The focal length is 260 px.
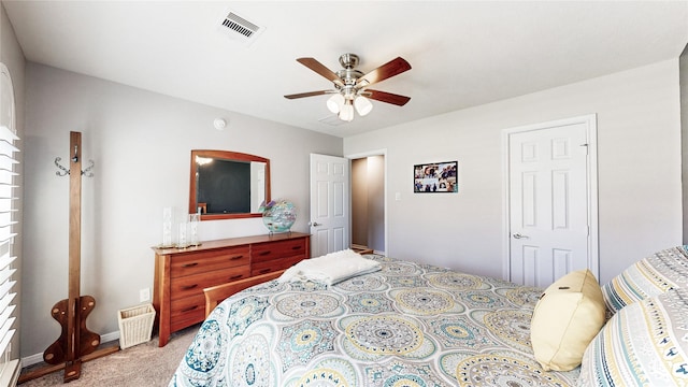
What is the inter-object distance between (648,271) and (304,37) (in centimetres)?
214

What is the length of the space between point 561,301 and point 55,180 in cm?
340

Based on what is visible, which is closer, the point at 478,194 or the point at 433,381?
the point at 433,381

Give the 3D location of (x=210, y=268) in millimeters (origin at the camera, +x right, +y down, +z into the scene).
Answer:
(-1298, 725, 2557)

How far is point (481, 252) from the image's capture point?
3045 millimetres

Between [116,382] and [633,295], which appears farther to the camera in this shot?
[116,382]

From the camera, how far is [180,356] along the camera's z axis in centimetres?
216

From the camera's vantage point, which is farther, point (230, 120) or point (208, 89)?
point (230, 120)

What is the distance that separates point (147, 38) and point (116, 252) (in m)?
1.88

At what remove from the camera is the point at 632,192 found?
7.25 ft

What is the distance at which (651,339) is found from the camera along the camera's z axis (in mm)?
629

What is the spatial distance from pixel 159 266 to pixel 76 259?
1.80 feet

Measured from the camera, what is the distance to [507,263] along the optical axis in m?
2.86

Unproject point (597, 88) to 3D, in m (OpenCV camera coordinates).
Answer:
(2.26, -0.93, 2.35)

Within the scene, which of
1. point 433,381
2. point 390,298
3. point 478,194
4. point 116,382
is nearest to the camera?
point 433,381

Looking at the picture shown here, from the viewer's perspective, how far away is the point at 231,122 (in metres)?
3.21

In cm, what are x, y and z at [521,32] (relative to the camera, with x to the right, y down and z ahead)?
(116, -105, 172)

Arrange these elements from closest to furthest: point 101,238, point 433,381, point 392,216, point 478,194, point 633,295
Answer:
point 433,381, point 633,295, point 101,238, point 478,194, point 392,216

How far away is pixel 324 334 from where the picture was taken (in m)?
1.11

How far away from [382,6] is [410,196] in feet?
8.51

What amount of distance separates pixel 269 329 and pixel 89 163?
2386 millimetres

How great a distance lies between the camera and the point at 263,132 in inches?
138

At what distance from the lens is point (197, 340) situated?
1.46m
